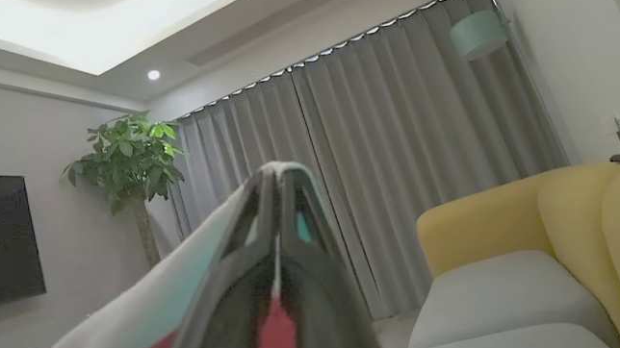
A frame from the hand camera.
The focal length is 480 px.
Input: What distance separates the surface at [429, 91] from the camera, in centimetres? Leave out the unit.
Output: 348.1
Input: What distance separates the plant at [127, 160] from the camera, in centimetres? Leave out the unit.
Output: 320.5
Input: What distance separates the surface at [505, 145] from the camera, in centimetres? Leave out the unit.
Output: 330.6
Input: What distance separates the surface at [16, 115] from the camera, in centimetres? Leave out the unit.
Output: 296.6
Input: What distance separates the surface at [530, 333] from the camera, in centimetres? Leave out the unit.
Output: 120.8
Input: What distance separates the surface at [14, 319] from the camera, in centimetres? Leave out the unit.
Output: 251.0
